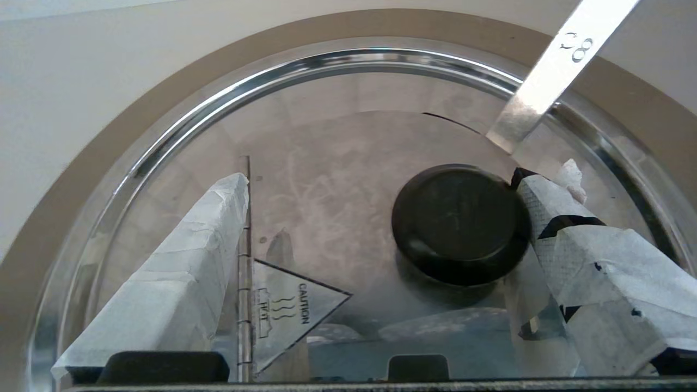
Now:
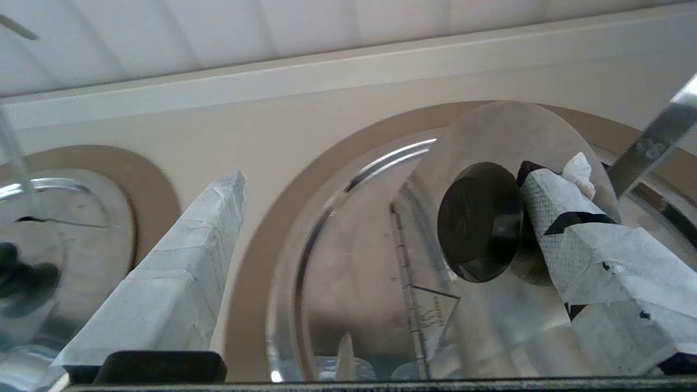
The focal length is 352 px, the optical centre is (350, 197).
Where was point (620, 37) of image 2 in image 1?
out of view
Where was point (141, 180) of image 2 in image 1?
out of view
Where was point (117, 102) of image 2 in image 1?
out of view
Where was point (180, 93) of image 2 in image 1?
out of view
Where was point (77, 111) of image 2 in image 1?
out of view
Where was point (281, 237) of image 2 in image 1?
[68, 221]
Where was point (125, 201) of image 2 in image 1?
out of view
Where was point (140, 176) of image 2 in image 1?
out of view
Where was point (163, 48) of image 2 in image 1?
out of view
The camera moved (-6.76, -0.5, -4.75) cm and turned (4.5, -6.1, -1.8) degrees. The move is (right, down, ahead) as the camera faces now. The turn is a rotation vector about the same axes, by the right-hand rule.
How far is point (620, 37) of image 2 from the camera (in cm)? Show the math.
Same point in image 1: out of view, so can't triangulate
Depth ≈ 26.8 cm
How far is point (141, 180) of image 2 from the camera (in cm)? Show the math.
Same point in image 1: out of view, so can't triangulate
Depth ≈ 27.3 cm
